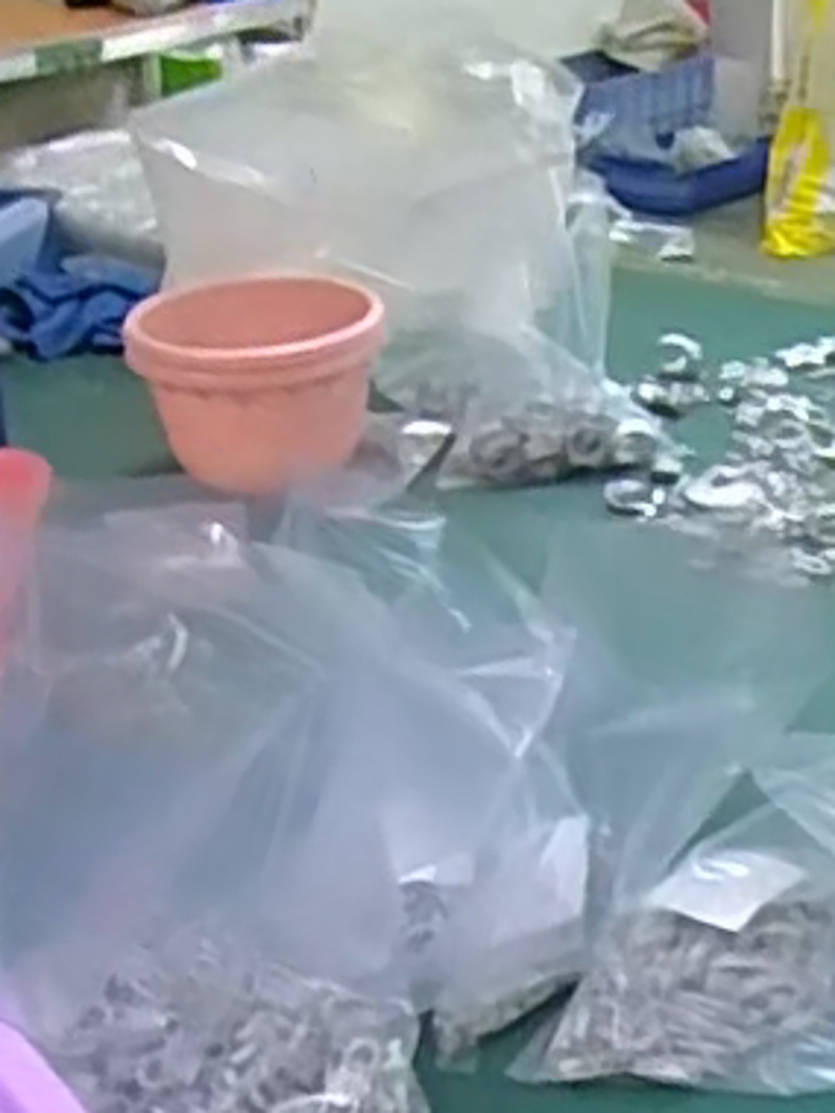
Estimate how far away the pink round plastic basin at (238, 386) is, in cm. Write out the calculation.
Edges: (123, 345), (382, 345)
Real size ≈ 14.8 cm
Size in the image = 382 − 123 = 259 px
Focal length ≈ 1720 px
Depth = focal length × real size ÷ size in the image = 1720 × 14.8 ÷ 259 = 98.3 cm
